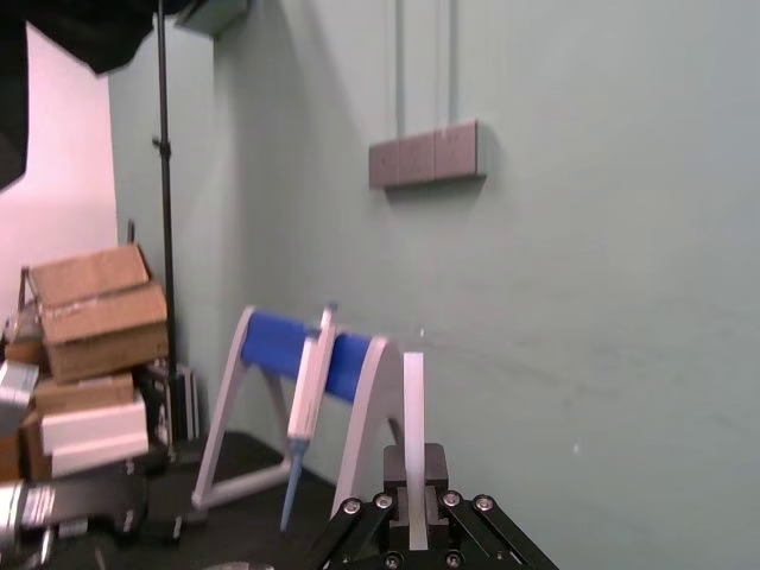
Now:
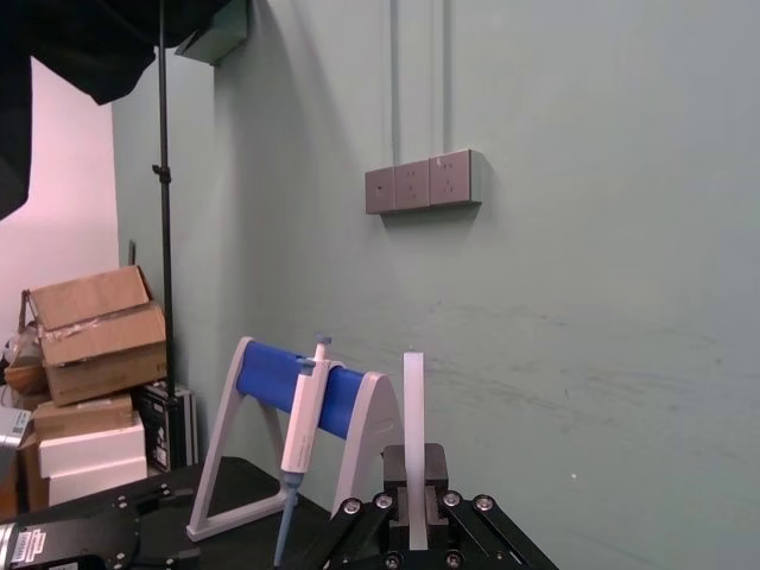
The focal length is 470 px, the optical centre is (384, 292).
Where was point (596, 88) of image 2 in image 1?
[607, 56]
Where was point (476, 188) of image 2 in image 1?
[482, 160]
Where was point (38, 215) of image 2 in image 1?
[36, 194]
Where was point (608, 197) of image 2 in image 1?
[617, 168]
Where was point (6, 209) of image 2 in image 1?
[5, 182]
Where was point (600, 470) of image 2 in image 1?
[603, 442]
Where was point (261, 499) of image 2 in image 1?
[266, 468]
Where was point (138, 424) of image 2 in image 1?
[139, 401]
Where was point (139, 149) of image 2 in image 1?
[137, 126]
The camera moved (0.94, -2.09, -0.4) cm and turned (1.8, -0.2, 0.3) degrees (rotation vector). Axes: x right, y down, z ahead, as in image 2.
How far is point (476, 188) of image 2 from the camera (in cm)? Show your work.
In image 1: (482, 160)
Lens distortion: small
Without the rotation = (482, 160) rotated by (-1.8, 0.2, -0.3) degrees = (482, 175)
Shift in y = 175 - 188 = -13 px
Pixels from centre = 175 - 292 = -117 px
Depth = (focal length * move down - pixels from centre * move ahead) / shift = (470 * (-2.09) - (-117) * (-0.4)) / (-13) = (-982.3 - 46.8) / (-13) = -1029.1 / (-13) = 79.2 cm
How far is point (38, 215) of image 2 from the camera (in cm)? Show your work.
In image 1: (36, 194)
Lens distortion: small
Without the rotation = (36, 194) rotated by (-1.8, 0.2, -0.3) degrees = (40, 211)
Shift in y = 211 - 215 = -4 px, too small to triangulate
Depth ~ 221.6 cm
